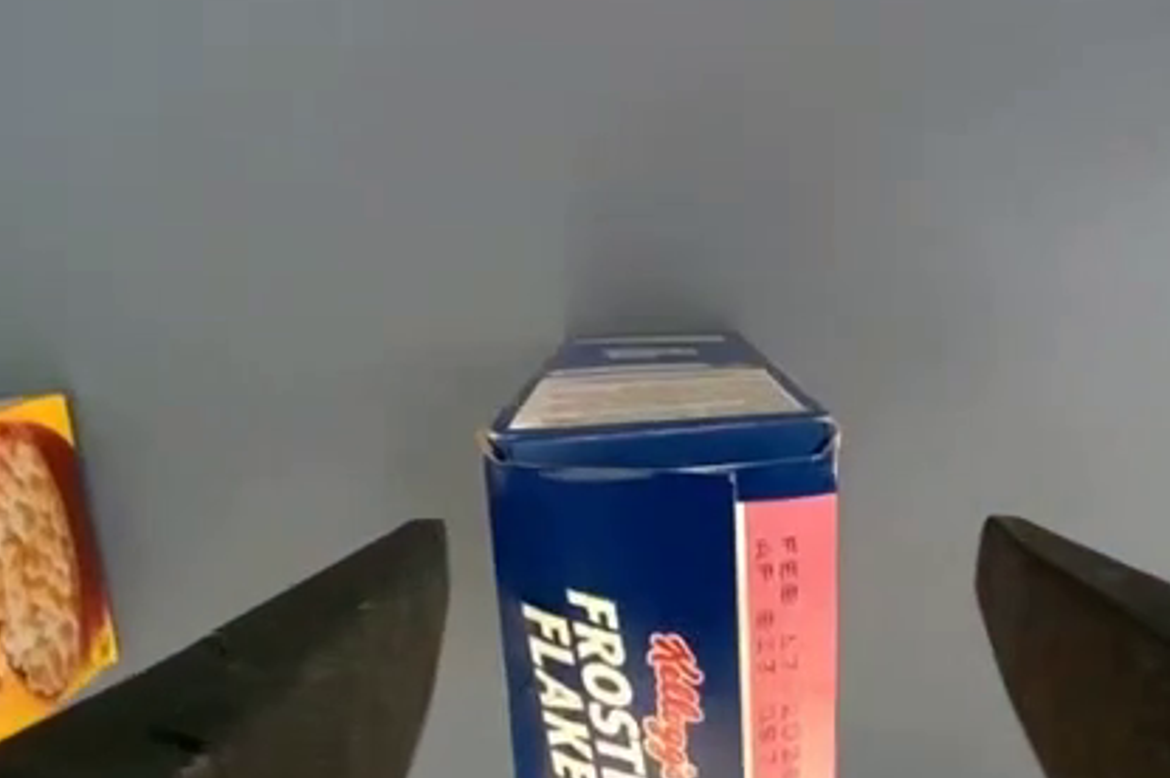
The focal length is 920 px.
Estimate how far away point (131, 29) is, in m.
0.217
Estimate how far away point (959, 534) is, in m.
0.246
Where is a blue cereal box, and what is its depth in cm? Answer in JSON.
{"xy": [663, 630], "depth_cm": 10.7}
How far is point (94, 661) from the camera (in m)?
0.229
